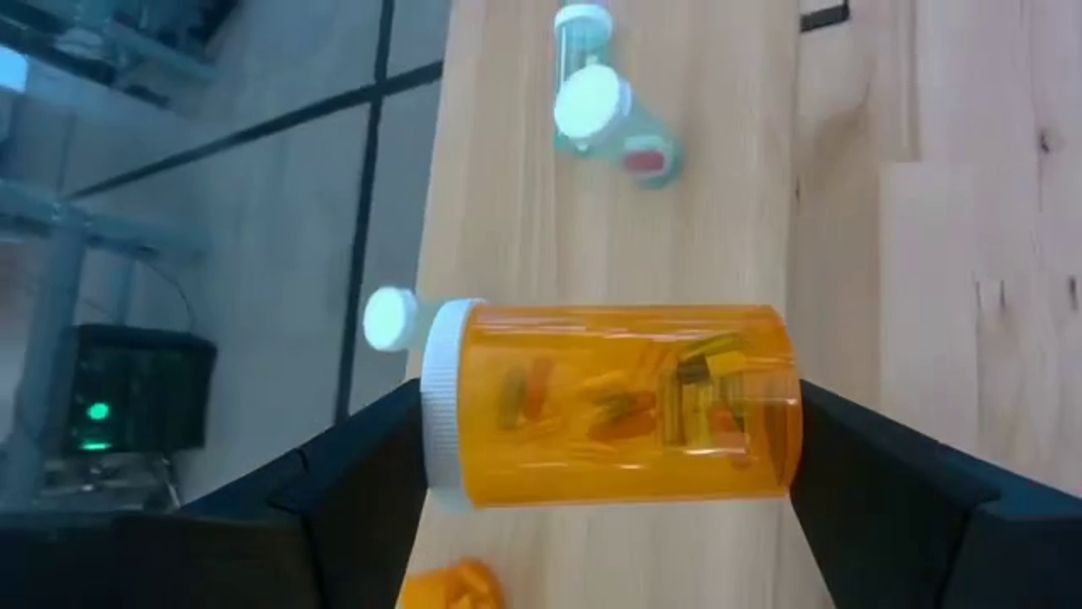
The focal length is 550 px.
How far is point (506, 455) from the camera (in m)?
0.097
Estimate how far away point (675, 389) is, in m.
0.096
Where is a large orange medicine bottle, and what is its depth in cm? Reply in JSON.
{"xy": [611, 406], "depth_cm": 9.6}
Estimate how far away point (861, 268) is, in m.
0.316
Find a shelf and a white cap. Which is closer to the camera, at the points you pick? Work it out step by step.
Shelf: pixel (506, 202), depth ≈ 28.2 cm
White cap: pixel (443, 406), depth ≈ 9.7 cm
Comparison: 9.7 < 28.2
Closer: white cap
